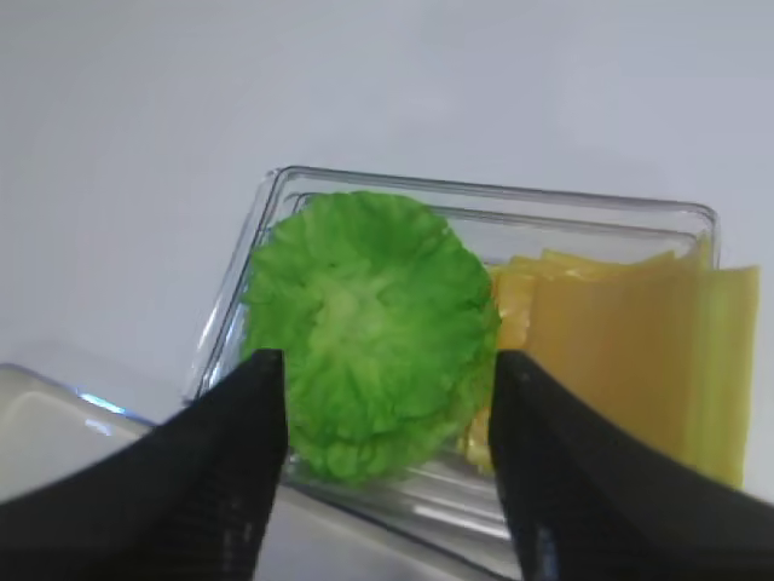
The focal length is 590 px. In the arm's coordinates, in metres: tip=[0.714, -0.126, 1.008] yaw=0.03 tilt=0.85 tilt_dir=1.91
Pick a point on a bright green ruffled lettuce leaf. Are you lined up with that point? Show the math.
Bright green ruffled lettuce leaf: at (371, 297)
Where the gripper would land, going straight down: (509, 471)
Gap right in the picture: about -0.052 m
Gap up in the picture: about 0.076 m
Picture right, in the arm's axes = (cos(yaw), sin(yaw)) = (cos(0.03), sin(0.03)) = (1.000, 0.030)
Picture up, in the arm's axes = (-sin(yaw), cos(yaw)) = (-0.030, 1.000)
Move = gap right * picture right + gap up * picture up = -0.052 * (1.000, 0.030) + 0.076 * (-0.030, 1.000) = (-0.054, 0.074) m
New position = tip + move = (0.714, -0.126) + (-0.054, 0.074) = (0.660, -0.052) m
Distance to move = sqrt((-0.054)^2 + 0.074^2) = 0.092 m
Lined up (within 0.02 m)? 0.092 >= 0.02, so no
